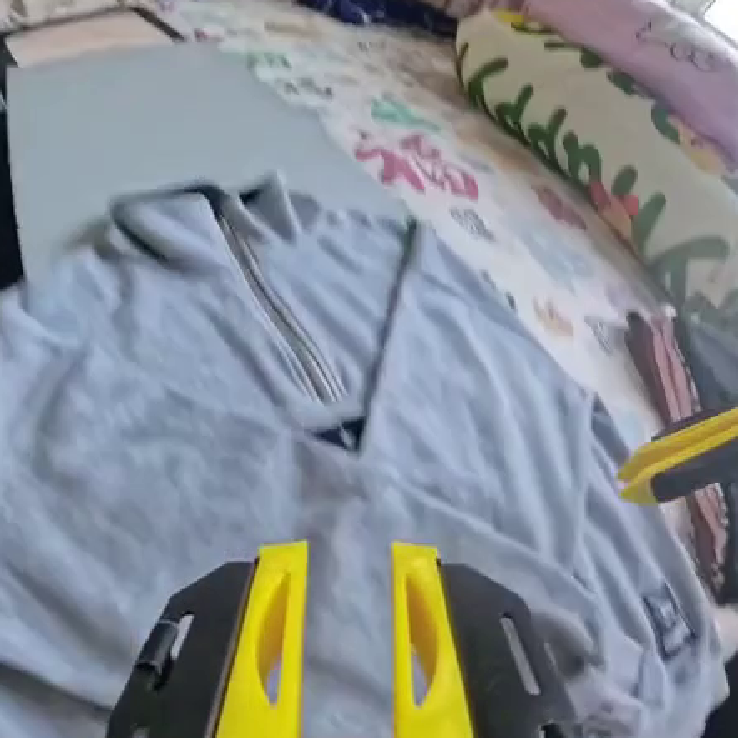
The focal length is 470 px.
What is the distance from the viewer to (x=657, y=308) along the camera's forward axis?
979mm

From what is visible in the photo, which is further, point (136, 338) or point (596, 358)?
point (596, 358)

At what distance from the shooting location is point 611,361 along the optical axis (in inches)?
29.48

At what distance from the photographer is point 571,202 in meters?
1.154

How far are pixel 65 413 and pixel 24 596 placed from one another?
0.550 ft

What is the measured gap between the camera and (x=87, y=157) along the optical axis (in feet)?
2.156

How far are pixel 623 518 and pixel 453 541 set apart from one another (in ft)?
0.870

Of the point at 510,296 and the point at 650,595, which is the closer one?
the point at 650,595

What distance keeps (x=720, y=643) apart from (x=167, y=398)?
29.67 inches

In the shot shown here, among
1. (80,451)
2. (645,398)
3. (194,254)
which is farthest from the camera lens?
(645,398)

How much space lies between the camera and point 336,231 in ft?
2.136

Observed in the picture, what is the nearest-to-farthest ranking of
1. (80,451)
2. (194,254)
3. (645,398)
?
(80,451) < (194,254) < (645,398)

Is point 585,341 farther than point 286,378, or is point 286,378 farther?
point 585,341

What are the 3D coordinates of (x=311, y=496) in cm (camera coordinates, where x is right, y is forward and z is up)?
(-5.0, 39.6, -10.9)

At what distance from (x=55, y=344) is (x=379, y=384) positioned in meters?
0.336

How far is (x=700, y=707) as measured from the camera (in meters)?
0.392

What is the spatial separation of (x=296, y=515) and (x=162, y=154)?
24.92 inches

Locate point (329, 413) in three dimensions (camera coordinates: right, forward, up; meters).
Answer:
(-0.038, 0.458, -0.042)

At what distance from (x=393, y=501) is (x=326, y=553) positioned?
0.267ft

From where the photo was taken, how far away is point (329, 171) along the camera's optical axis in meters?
0.790

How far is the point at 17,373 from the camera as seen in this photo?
1.260ft

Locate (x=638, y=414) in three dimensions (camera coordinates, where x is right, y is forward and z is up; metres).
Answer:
(0.430, 0.693, -0.046)

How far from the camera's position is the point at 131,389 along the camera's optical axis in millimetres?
410
